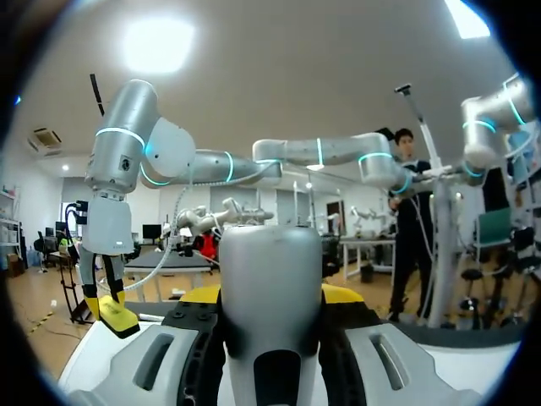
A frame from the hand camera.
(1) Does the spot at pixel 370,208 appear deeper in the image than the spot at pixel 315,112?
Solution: Yes
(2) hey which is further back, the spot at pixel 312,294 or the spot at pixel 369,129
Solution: The spot at pixel 369,129
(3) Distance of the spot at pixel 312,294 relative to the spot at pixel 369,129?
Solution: 3.43m
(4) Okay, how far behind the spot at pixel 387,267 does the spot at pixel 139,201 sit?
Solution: 0.89m
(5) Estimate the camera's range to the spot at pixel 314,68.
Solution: 1.49m
